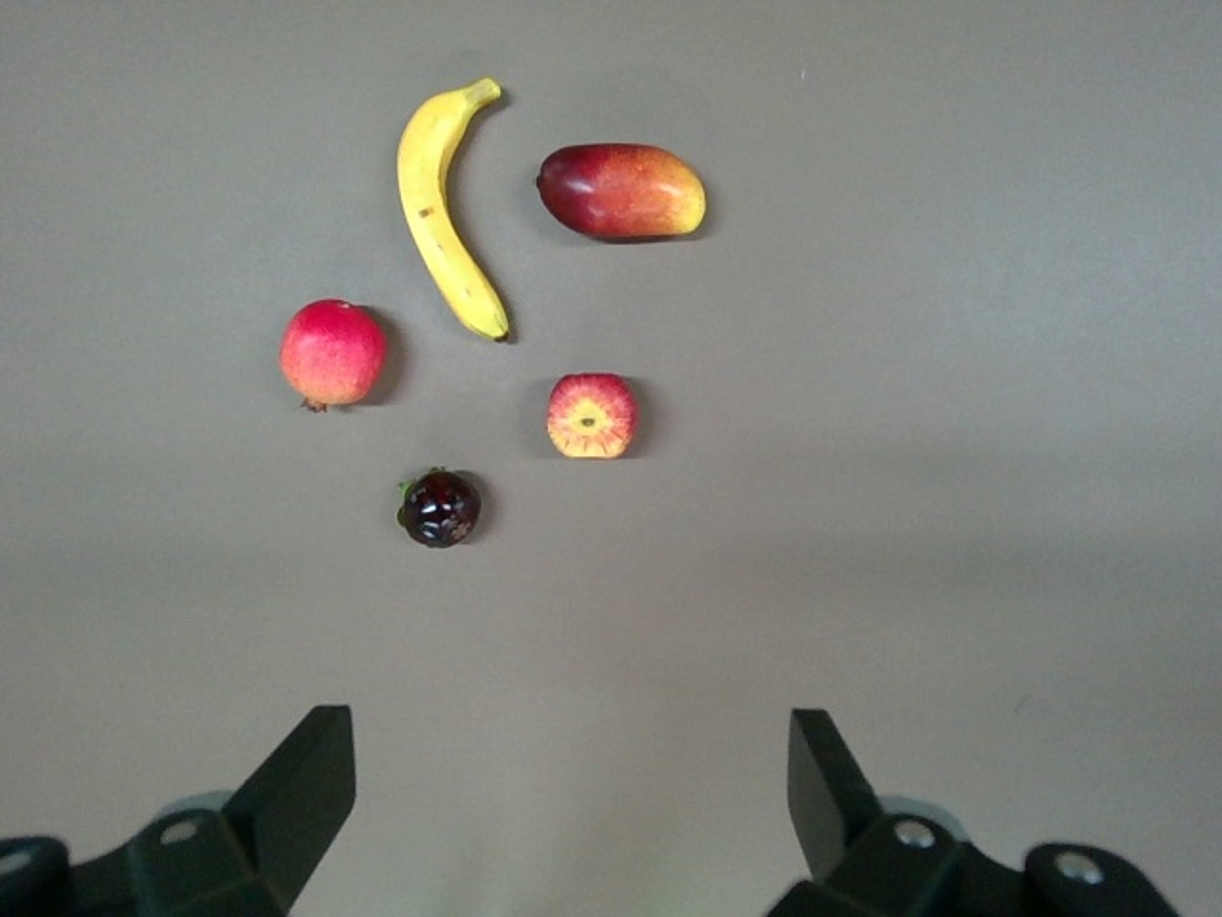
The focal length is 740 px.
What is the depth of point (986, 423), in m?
0.57
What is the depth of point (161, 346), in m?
0.61
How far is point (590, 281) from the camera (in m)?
0.58
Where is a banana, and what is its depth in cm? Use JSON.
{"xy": [434, 132], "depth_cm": 54.3}
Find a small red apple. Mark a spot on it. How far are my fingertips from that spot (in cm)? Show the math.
Where the fingertips would meet: pixel (570, 746), depth: about 16.4 cm
Small red apple: pixel (592, 405), depth: about 53.2 cm
Forward = object depth - fingertip depth = 53.2 - 16.4 = 36.8 cm
Right of the fingertips: about -0.7 cm
Down from the fingertips: about -10.6 cm
Total distance = sqrt(forward^2 + right^2 + down^2) = sqrt(36.8^2 + (-0.7)^2 + (-10.6)^2) = 38.3 cm
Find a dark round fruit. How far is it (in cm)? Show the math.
Location: (440, 511)
Opposite edges: (402, 496), (477, 521)
Apparent size = sqrt((477 - 402)^2 + (521 - 496)^2) = 79 px
Actual size: about 6.0 cm
Depth = focal length * actual size / apparent size = 740 * 6.0 / 79 = 56.2 cm
